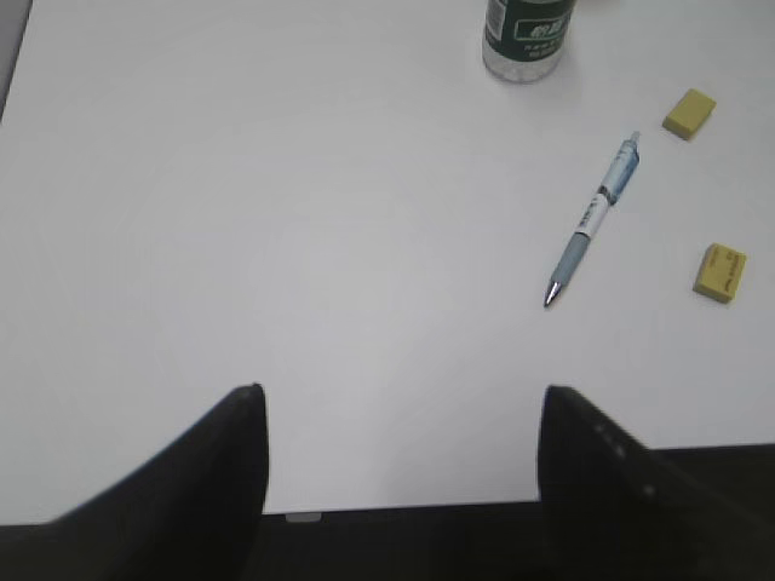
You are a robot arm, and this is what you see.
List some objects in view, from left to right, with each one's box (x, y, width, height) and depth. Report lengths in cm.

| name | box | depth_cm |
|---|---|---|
| blue pen | [544, 132, 95, 175] | 41.2 |
| yellow block | [662, 90, 54, 49] | 42.0 |
| yellow block | [694, 243, 53, 60] | 37.5 |

